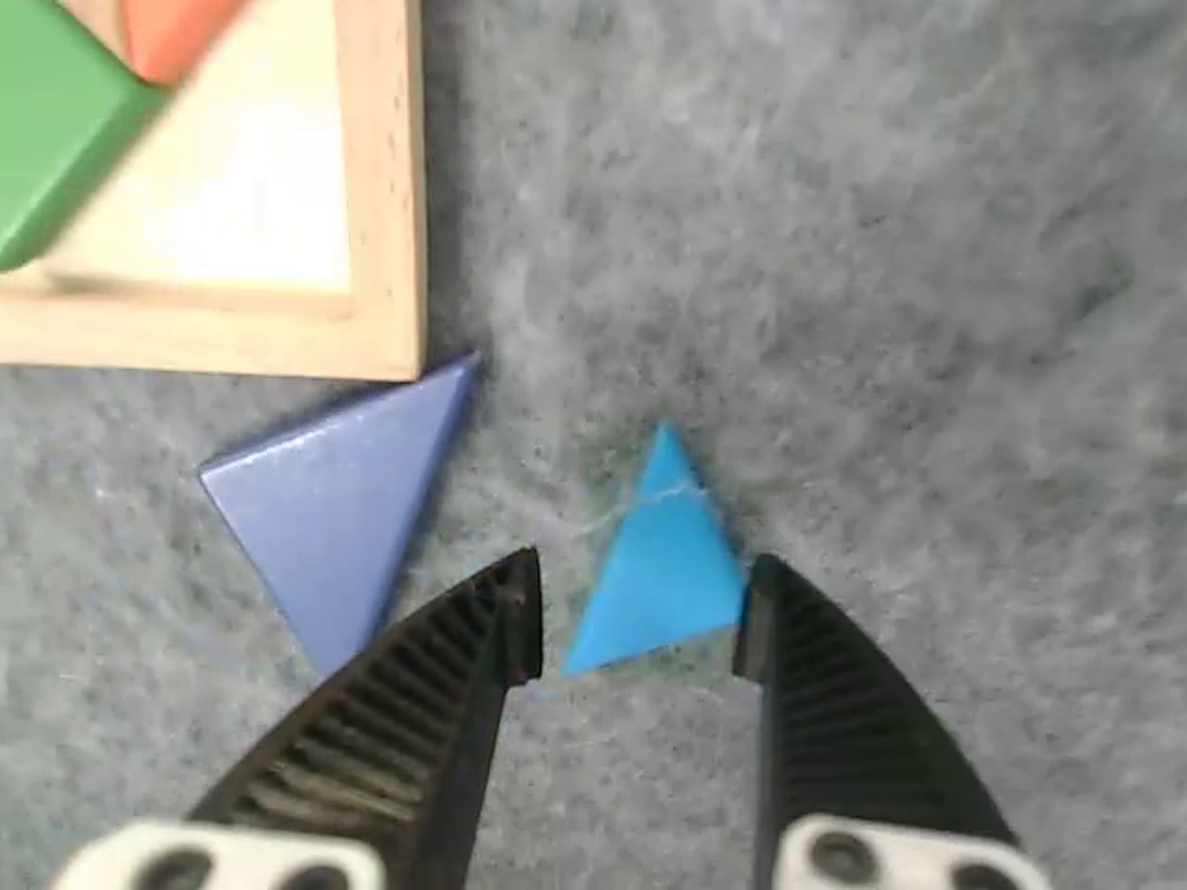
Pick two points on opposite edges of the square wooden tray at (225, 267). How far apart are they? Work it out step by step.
Real size ≈ 4.3 cm
Opposite edges: (213, 52), (213, 369)
Size in the image = 369 - 52 = 317 px
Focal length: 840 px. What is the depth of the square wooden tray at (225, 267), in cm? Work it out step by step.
Distance = focal length * real size / size in the image = 840 * 4.3 / 317 = 11.4 cm
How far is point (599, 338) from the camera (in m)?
0.13
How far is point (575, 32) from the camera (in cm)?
11.2
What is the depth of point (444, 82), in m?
0.12
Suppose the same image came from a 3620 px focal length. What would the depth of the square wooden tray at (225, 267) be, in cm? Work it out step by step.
Distance = focal length * real size / size in the image = 3620 * 4.3 / 317 = 49.1 cm
